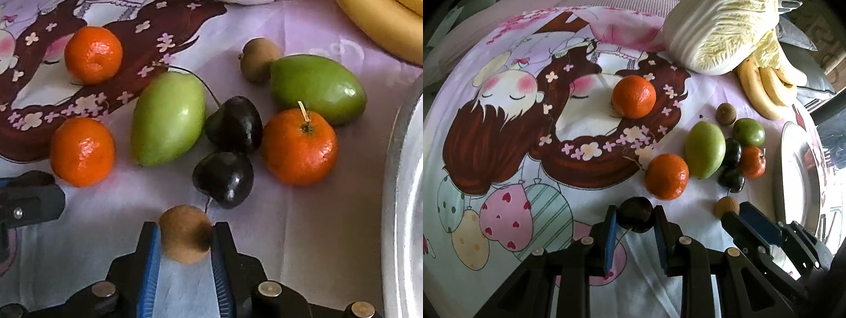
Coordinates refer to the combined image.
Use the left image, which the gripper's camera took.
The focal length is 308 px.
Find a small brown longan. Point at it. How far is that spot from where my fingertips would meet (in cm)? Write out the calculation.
Where the fingertips would meet: at (184, 234), depth: about 12.9 cm
Small brown longan: at (186, 232), depth: about 12.5 cm
Forward = object depth - fingertip depth = 12.5 - 12.9 = -0.4 cm
Right of the fingertips: about 0.0 cm
Down from the fingertips: about -0.2 cm
Straight-line distance = sqrt(forward^2 + right^2 + down^2) = sqrt((-0.4)^2 + 0.0^2 + (-0.2)^2) = 0.4 cm
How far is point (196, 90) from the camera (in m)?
0.16
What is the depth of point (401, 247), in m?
0.10
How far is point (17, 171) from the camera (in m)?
0.18
